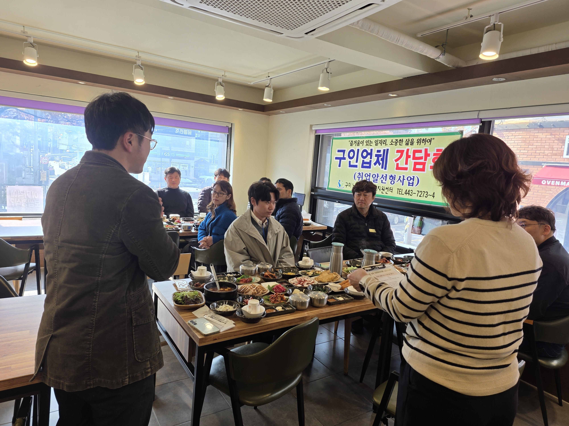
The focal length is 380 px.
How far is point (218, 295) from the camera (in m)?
1.90
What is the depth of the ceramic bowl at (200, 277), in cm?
225.8
